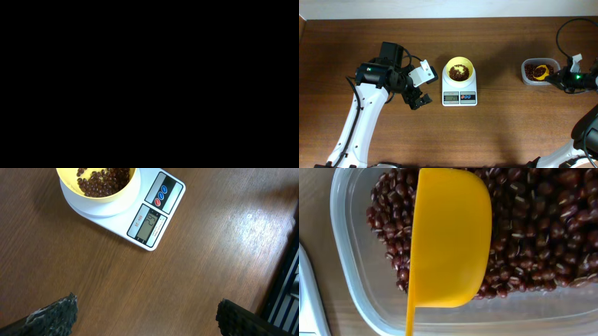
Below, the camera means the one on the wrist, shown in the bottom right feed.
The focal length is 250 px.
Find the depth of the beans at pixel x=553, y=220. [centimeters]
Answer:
12.5 cm
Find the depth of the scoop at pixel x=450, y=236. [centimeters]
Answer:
9.8 cm
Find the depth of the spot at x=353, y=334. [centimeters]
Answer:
30.0 cm
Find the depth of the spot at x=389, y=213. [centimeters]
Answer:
16.1 cm
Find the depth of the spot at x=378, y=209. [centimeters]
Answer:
16.3 cm
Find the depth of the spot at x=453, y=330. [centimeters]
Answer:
12.0 cm
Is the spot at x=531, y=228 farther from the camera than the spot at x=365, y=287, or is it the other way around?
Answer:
the spot at x=365, y=287
